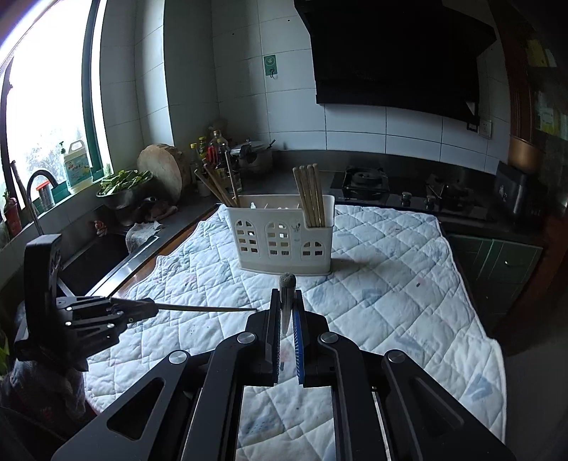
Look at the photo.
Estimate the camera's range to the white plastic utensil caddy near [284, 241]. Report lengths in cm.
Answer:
39.3
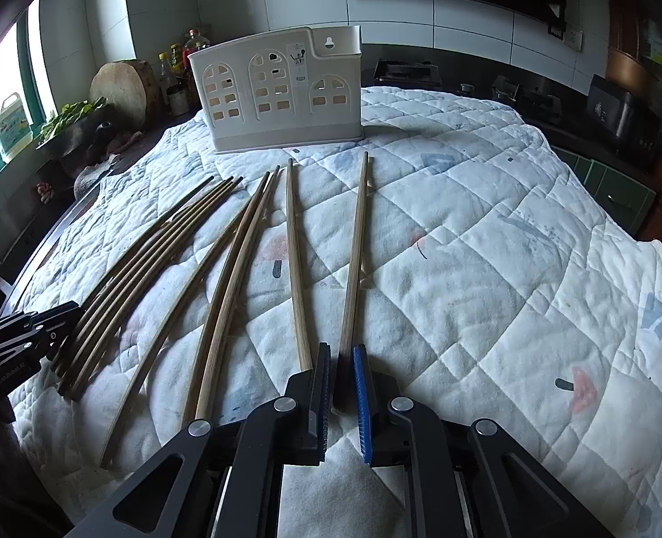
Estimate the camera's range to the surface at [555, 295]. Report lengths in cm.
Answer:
13.7
